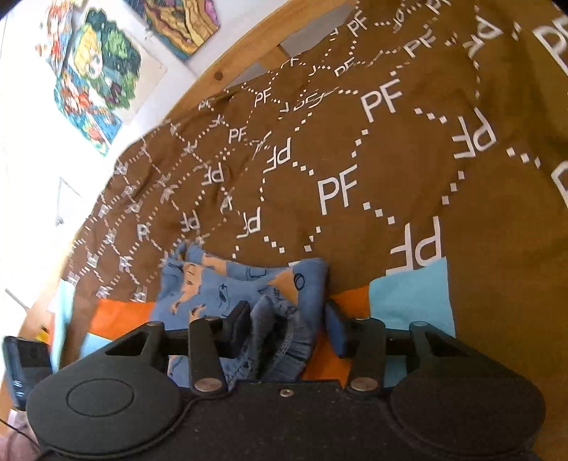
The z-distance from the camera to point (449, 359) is 2.4 inches.
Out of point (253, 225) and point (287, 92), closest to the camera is point (253, 225).
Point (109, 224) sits 16.8 inches from the camera.
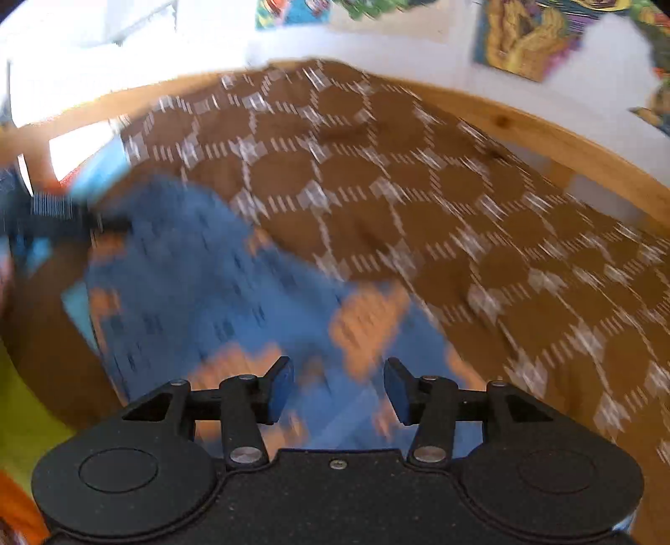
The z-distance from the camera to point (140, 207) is 9.7 inches.
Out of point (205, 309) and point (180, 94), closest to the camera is point (205, 309).
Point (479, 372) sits 8.8 inches from the camera.
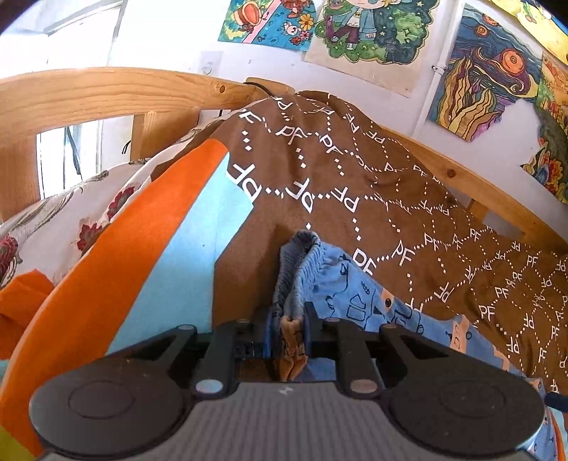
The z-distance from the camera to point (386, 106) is 20.1 inches.
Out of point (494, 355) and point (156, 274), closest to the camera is point (156, 274).
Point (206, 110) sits 14.8 inches from the camera.
